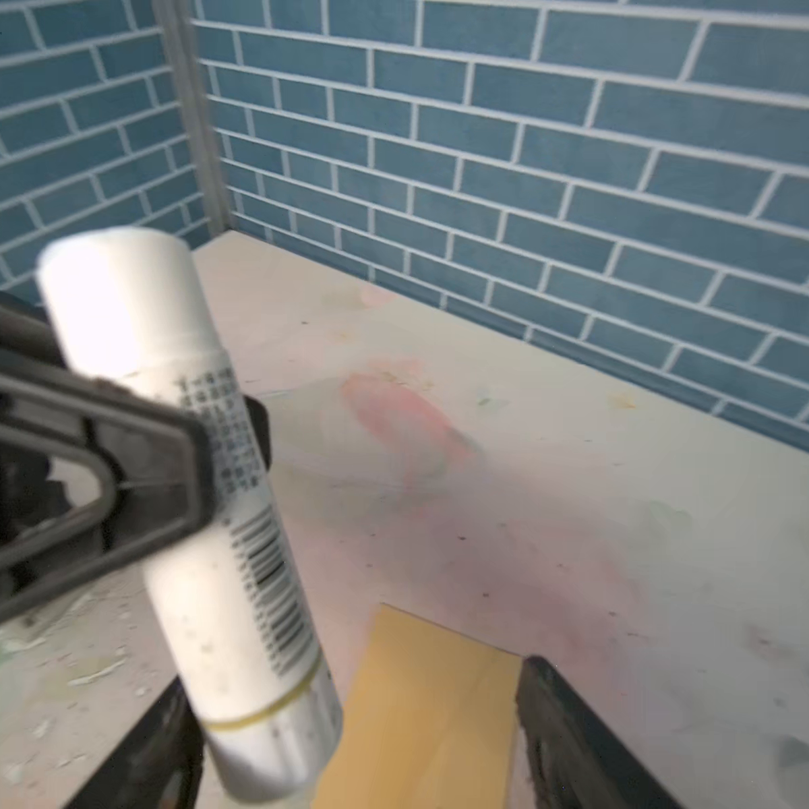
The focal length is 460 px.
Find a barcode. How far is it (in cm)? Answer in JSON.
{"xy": [255, 537], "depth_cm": 7.5}
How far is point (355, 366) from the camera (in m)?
0.55
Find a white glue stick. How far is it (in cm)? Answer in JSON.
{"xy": [115, 279], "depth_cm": 6.8}
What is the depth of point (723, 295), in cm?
43.7
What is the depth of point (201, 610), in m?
0.07
